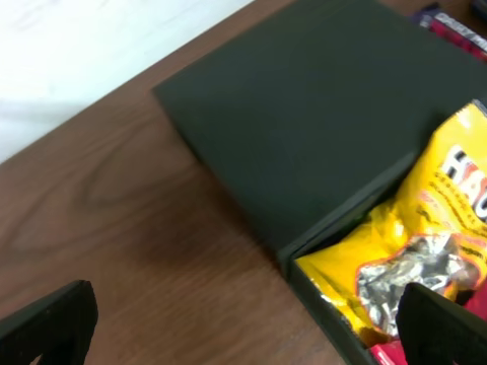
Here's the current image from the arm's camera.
### How far in front of the end effector tip, along its axis, is the lid at (319, 97)?
0.173 meters

### Tell me whether the lid at (319, 97) is left or right of the end effector.
right

### In this wrist-cam shot, should you move up or down to point straight at the lid at (319, 97)?
up

